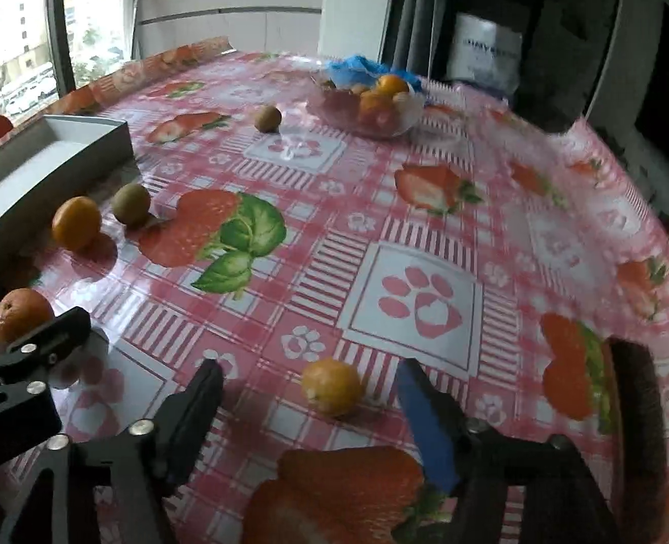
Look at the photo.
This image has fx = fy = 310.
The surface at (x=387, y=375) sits fourteen centimetres from the camera.
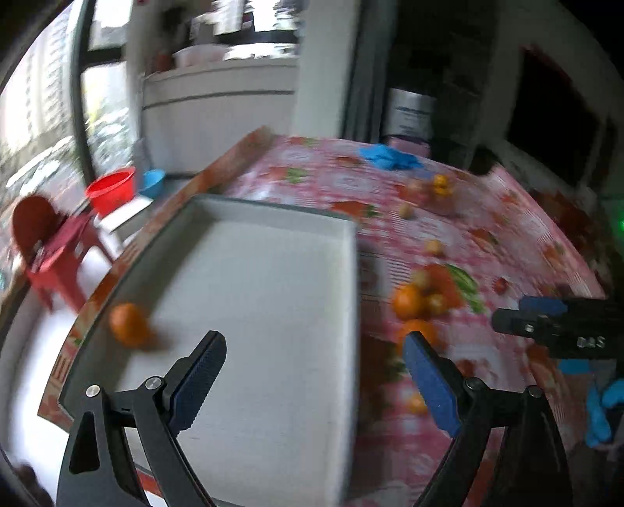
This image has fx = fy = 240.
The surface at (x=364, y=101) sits one hundred eight centimetres from the camera.
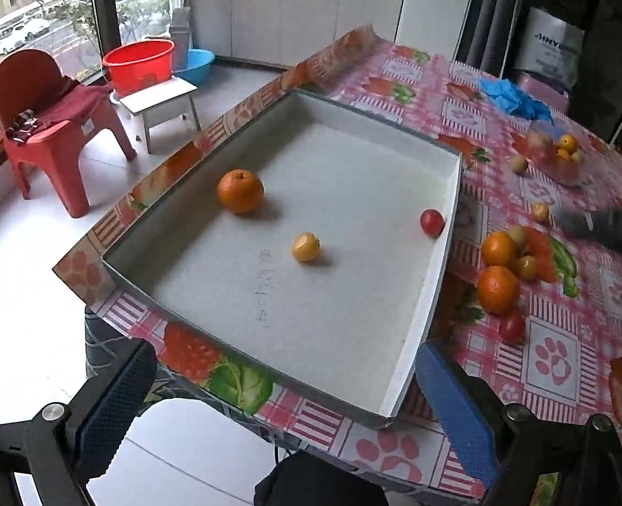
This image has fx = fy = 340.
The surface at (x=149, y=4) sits one hundred thirty-seven centimetres from the camera.
